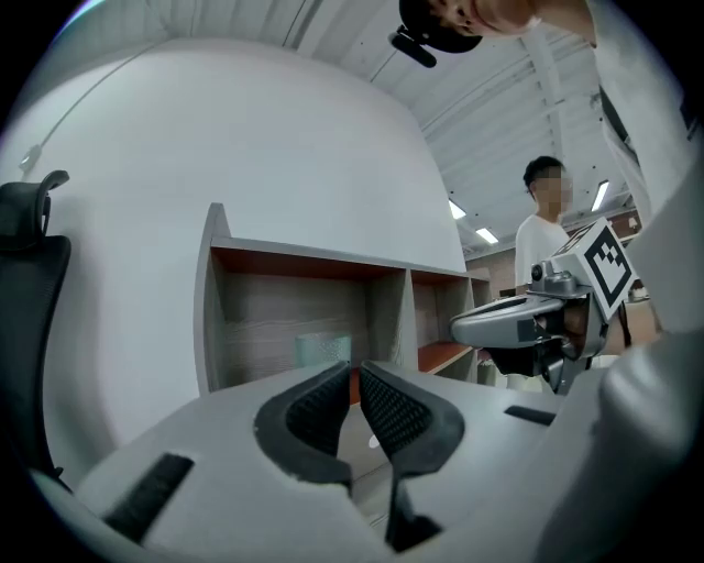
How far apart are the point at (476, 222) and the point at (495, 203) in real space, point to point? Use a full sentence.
The point at (476, 222) and the point at (495, 203) are 75.8 cm apart.
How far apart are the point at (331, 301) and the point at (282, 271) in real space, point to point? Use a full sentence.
The point at (331, 301) and the point at (282, 271) are 12.8 cm apart.
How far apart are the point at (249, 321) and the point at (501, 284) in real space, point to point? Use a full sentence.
The point at (249, 321) and the point at (501, 284) are 575.8 cm apart.
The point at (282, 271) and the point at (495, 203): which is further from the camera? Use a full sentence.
Between the point at (282, 271) and the point at (495, 203), the object deeper in the scene is the point at (495, 203).
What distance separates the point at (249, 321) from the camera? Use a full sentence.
The photo places the point at (249, 321) at a depth of 25.9 cm.
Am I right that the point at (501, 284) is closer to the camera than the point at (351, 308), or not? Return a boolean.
false
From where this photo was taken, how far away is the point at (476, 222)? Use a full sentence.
From the viewpoint of this photo, the point at (476, 222) is 310.3 cm away.
